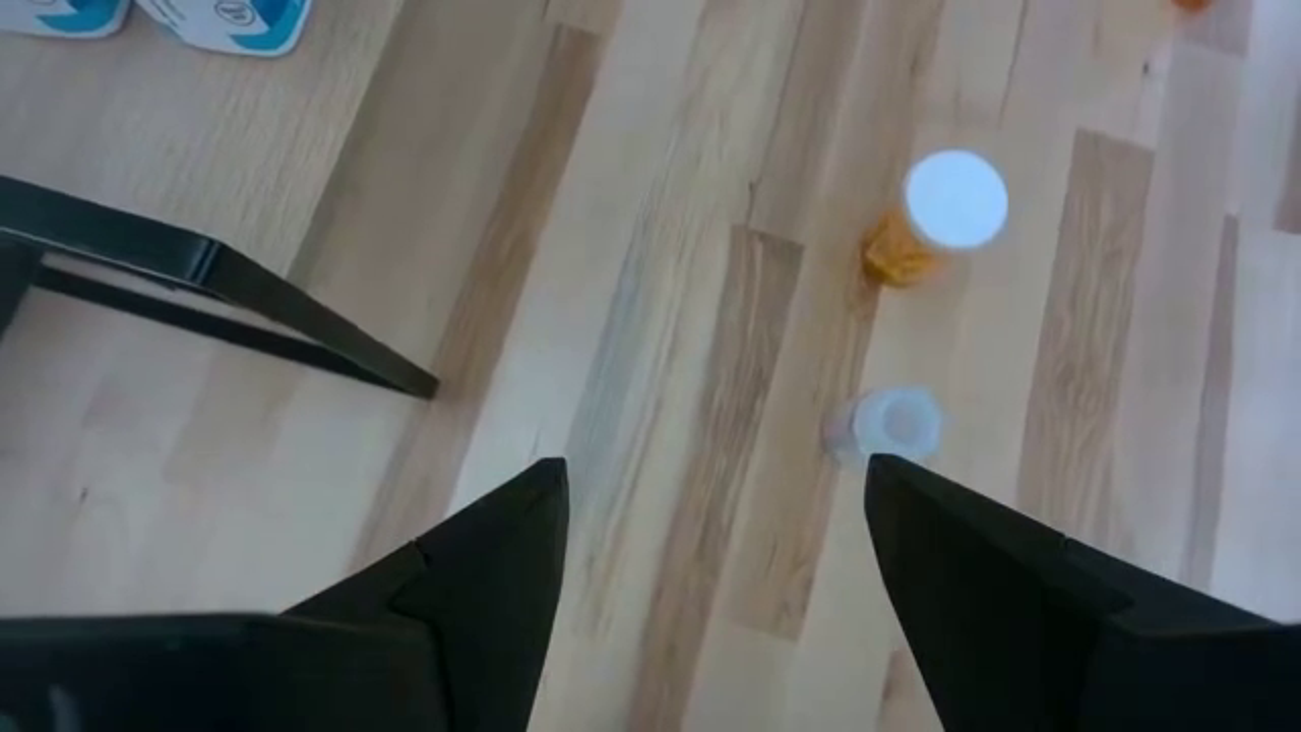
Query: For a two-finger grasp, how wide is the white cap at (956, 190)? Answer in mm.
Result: It's about 45 mm across.
